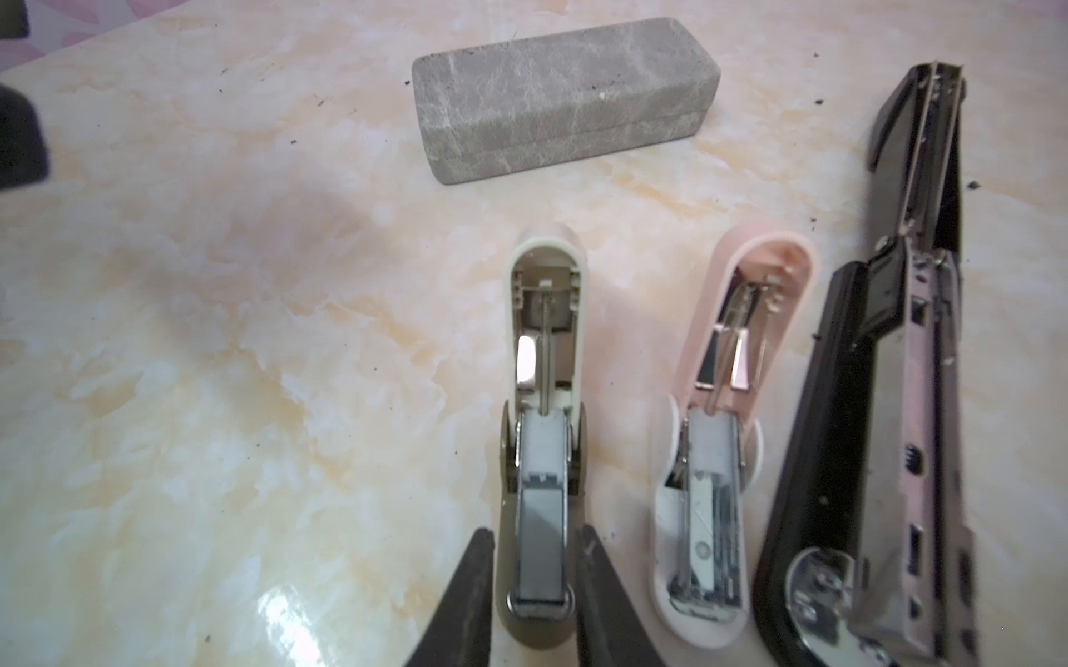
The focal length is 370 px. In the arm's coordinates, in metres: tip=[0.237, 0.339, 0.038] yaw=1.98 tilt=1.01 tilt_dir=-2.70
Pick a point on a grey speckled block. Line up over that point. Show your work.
Grey speckled block: pixel (532, 103)
Spot straight below the gripper: (529, 550)
Gap right in the image ~ 0.004 m
Gap up in the image ~ 0.182 m
Image right, in the arm's axes = (cos(yaw), sin(yaw)) = (cos(1.98), sin(1.98)) = (-0.398, 0.917)
Image up, in the arm's axes = (-sin(yaw), cos(yaw)) = (-0.917, -0.398)
Move = gap right * image right + gap up * image up = 0.004 * (-0.398, 0.917) + 0.182 * (-0.917, -0.398) = (-0.168, -0.069) m
New position = tip + move = (0.237, 0.339) + (-0.168, -0.069) = (0.069, 0.270) m
Length of the move = sqrt((-0.168)**2 + (-0.069)**2) = 0.182 m
Lined up before the move (within 0.02 m)? 0.182 >= 0.02, so no
